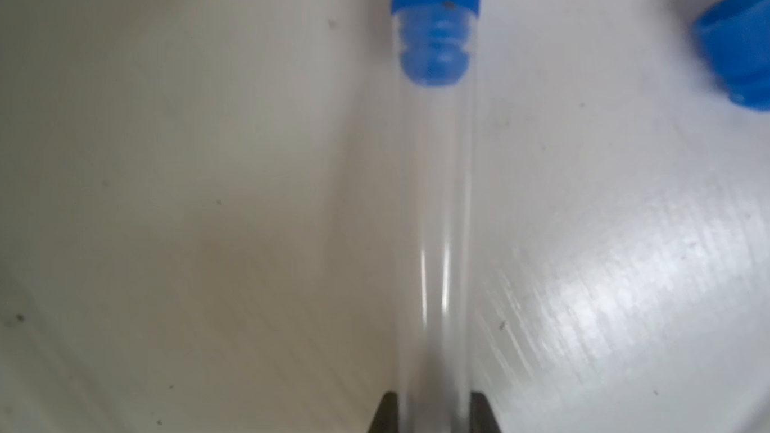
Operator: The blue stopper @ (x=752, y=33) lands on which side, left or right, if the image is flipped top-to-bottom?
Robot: Right.
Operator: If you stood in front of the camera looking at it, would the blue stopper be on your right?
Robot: No.
